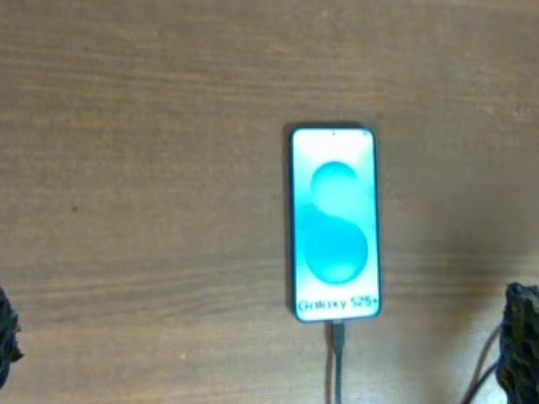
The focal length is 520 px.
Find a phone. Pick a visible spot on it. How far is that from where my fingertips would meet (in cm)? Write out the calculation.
Where the fingertips would meet: at (262, 316), depth ≈ 9.5 cm
Phone: at (335, 194), depth ≈ 43.1 cm
Ahead = object depth - fingertip depth = 43.1 - 9.5 = 33.6 cm
Right of the fingertips ≈ 5.8 cm
Down from the fingertips ≈ 1.6 cm
Straight-line distance = √(ahead² + right² + down²) = √(33.6² + 5.8² + 1.6²) = 34.1 cm
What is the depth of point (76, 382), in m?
0.376
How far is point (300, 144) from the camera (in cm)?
43.0
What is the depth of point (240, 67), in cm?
43.4
